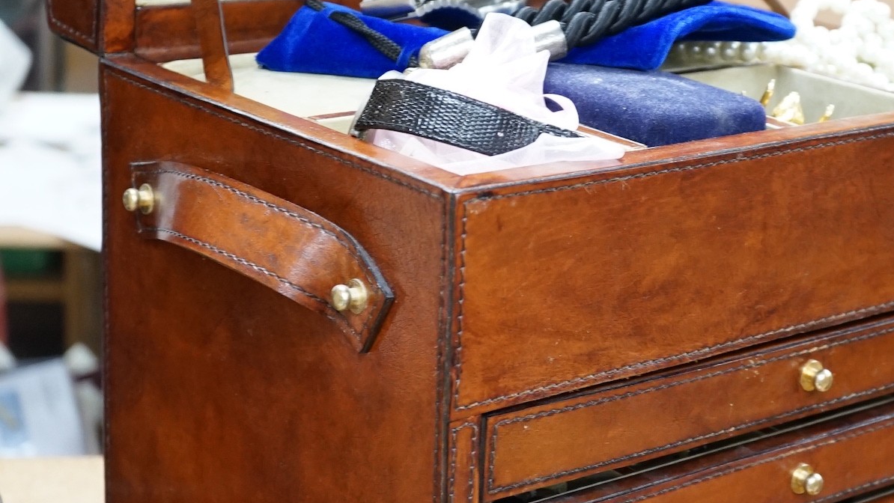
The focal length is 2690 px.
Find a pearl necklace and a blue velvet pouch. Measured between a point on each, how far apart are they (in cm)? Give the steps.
Pearl necklace: pixel (853, 48), depth ≈ 105.2 cm
Blue velvet pouch: pixel (683, 26), depth ≈ 99.7 cm
Gap across the image ≈ 6.9 cm
Depth gap = 105.2 - 99.7 = 5.5 cm
Total distance = √(gap across the image² + depth gap²) = √(6.9² + 5.5²) = 8.8 cm
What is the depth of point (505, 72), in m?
0.925
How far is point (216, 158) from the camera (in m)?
0.892
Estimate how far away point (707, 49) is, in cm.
105.7
